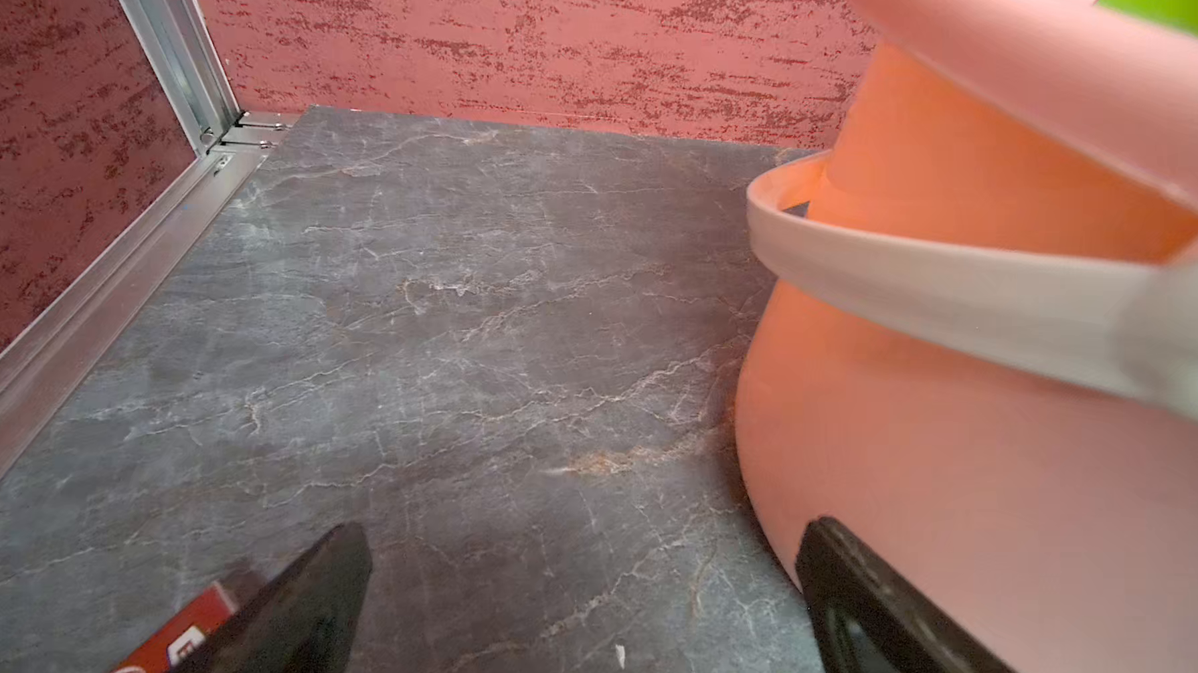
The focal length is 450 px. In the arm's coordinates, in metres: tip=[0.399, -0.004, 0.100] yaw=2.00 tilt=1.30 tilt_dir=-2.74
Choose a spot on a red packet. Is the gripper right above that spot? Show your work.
Red packet: pixel (211, 609)
Spot straight below the gripper: (555, 646)
Offset right in the image ≈ -0.108 m
Offset up in the image ≈ 0.003 m
Image right, in the arm's axes = (cos(yaw), sin(yaw)) = (cos(2.00), sin(2.00)) = (-0.416, 0.909)
Image up, in the arm's axes = (-sin(yaw), cos(yaw)) = (-0.909, -0.416)
Move = offset right × image right + offset up × image up = -0.108 × (-0.416, 0.909) + 0.003 × (-0.909, -0.416) = (0.042, -0.099) m
New position = tip + move = (0.399, -0.004) + (0.042, -0.099) = (0.441, -0.103) m
Length of the move = √(0.042² + (-0.099)²) = 0.108 m
Lined up (within 0.02 m)? 0.108 ≥ 0.02, so no
